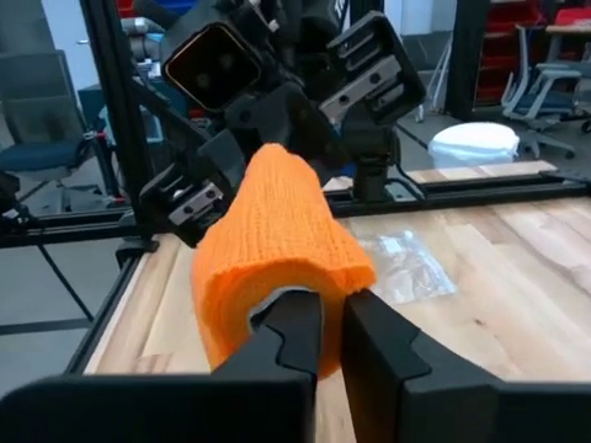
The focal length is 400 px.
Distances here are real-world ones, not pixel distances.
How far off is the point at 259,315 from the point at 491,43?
4474 mm

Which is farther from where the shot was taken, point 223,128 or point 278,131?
point 223,128

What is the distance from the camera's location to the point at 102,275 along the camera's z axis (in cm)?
202.5

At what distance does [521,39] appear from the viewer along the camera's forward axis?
3.23 m

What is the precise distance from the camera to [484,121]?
3.78 metres

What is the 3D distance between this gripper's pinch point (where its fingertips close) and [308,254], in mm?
23

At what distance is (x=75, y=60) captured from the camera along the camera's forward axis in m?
3.66

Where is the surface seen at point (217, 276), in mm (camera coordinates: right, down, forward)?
(-17, 12, 89)

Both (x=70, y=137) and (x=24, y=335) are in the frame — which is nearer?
(x=24, y=335)

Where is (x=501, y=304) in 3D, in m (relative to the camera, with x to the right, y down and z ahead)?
(0.226, 0.091, 0.436)

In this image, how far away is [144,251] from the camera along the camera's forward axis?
0.58 meters

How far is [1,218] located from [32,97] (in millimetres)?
2404

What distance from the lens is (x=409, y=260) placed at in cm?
52.6

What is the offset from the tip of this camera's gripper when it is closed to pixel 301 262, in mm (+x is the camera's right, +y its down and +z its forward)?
(-8, -10, -21)

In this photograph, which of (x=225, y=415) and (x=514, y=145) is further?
(x=514, y=145)

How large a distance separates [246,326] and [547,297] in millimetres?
460

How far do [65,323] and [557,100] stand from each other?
359.6 centimetres

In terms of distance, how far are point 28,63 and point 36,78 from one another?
92 mm

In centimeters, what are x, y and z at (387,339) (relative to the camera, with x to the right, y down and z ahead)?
(1.6, 2.1, 7.0)

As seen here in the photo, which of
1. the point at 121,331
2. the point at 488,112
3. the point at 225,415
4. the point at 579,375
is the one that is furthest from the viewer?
the point at 488,112

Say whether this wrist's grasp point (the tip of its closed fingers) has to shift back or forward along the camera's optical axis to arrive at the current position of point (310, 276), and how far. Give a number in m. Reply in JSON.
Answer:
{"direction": "back", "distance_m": 0.020}

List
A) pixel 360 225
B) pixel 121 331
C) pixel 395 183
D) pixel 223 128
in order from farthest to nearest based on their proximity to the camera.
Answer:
pixel 395 183 > pixel 360 225 > pixel 121 331 > pixel 223 128

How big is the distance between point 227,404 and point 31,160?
9.441 feet

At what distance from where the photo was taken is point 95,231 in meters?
0.62

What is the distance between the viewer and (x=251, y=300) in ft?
0.29

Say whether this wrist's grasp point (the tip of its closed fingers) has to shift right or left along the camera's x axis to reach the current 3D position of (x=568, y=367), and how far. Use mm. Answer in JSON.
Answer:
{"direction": "right", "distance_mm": 234}

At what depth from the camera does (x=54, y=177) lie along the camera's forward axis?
2.51 meters
